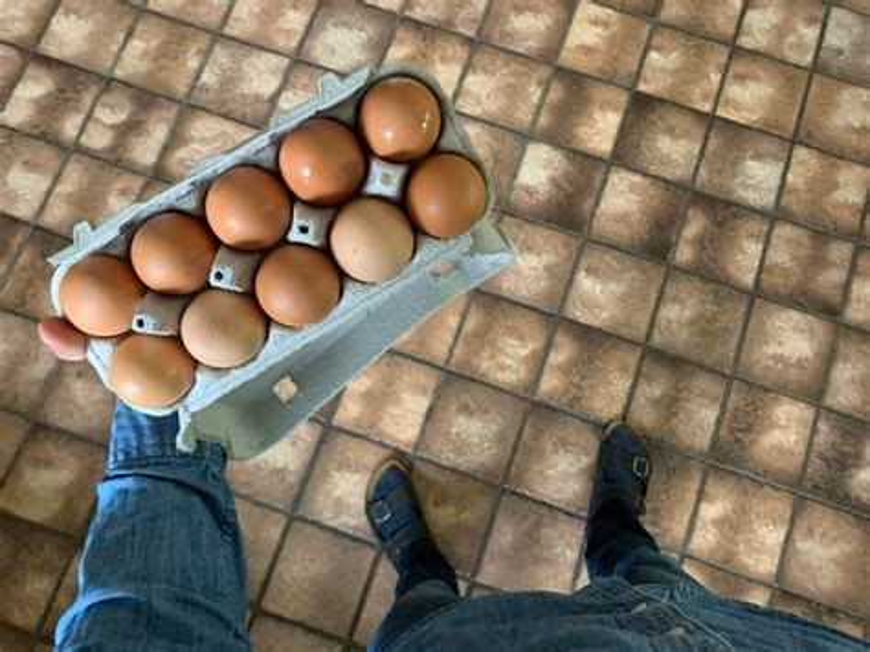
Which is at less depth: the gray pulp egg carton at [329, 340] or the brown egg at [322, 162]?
The brown egg, it seems.
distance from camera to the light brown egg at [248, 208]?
The light brown egg at [248, 208] sits about 622 mm away.
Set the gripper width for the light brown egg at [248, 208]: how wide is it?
It's about 43 mm across.
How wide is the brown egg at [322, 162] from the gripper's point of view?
Around 43 mm, I'd say.
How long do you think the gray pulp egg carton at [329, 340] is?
242 mm end to end.
